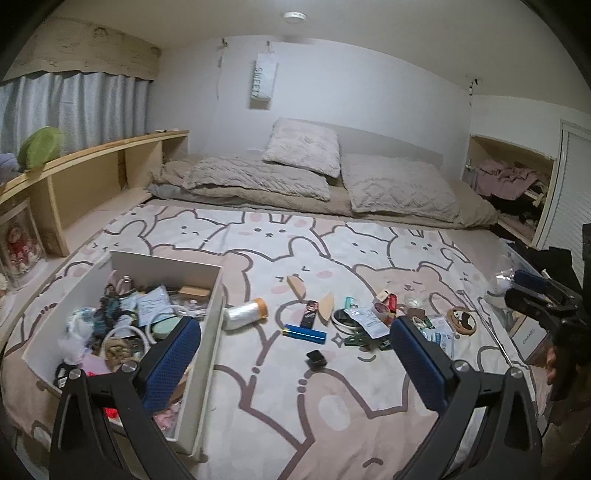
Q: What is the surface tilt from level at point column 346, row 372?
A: 0°.
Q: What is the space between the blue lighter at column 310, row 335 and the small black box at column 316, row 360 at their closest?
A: 4.2 cm.
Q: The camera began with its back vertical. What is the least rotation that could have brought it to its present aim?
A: 27°.
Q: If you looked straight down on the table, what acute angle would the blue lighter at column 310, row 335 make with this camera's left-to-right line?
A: 11°.
